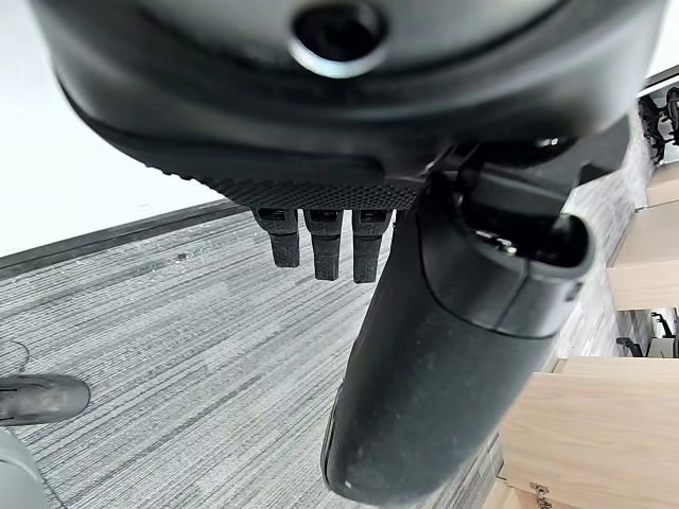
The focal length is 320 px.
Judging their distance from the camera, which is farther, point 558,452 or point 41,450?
point 558,452

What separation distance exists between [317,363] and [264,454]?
20.1 cm

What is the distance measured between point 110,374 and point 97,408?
5.0 centimetres

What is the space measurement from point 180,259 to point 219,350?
0.180m

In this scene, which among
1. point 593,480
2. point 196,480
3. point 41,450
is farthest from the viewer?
point 593,480

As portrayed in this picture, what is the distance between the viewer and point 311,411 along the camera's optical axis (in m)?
0.703

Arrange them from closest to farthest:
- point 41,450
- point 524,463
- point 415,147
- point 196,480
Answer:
point 415,147, point 41,450, point 196,480, point 524,463

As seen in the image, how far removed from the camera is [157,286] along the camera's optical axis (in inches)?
21.48

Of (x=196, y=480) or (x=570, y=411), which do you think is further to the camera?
(x=570, y=411)

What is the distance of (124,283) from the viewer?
0.518 m

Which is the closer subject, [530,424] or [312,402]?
[312,402]

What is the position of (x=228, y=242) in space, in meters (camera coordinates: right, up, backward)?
(-0.247, 0.048, -0.630)

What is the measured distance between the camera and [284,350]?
0.680 metres

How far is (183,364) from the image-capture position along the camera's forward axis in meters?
0.556

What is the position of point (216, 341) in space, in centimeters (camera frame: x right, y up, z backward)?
(-25.5, -13.9, -59.4)

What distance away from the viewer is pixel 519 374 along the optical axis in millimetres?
56

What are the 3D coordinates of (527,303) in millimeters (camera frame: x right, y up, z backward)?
(27, -6, -49)

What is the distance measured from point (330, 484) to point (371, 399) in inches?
1.33

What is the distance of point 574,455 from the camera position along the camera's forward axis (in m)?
0.949

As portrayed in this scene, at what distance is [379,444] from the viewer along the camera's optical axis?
2.67 inches

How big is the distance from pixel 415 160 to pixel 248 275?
0.635m

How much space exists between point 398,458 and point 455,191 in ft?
0.183

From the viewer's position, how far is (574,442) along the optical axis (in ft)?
3.101
